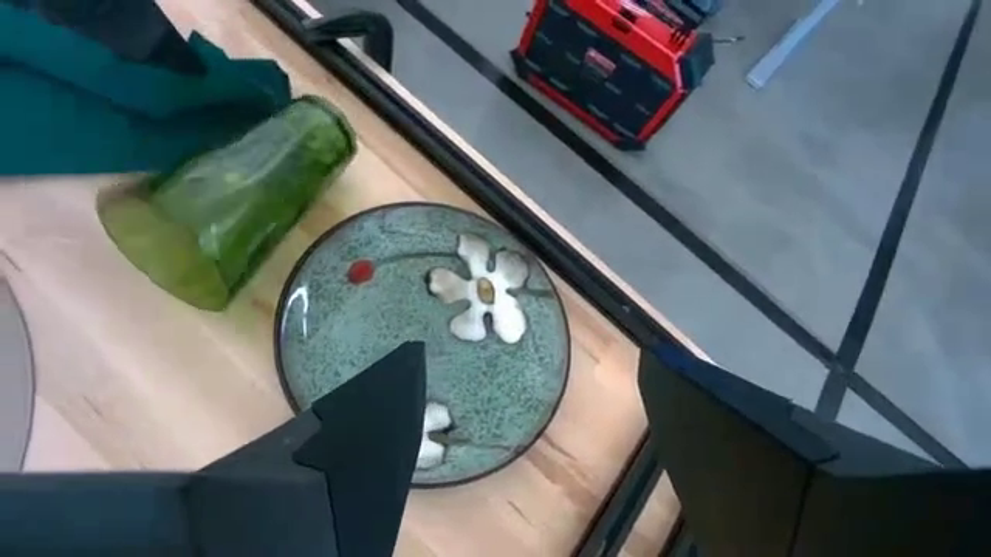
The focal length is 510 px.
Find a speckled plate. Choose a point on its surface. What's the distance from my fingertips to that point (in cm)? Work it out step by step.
Where the fingertips would meet: at (542, 364), depth ≈ 10.9 cm
Speckled plate: at (360, 307), depth ≈ 37.1 cm
Ahead = object depth − fingertip depth = 37.1 − 10.9 = 26.2 cm
Right of the fingertips ≈ -10.9 cm
Down from the fingertips ≈ 0.2 cm
Straight-line distance = √(ahead² + right² + down²) = √(26.2² + (-10.9)² + 0.2²) = 28.4 cm
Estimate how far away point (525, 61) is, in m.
1.647
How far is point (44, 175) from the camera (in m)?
0.354
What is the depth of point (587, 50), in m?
1.500
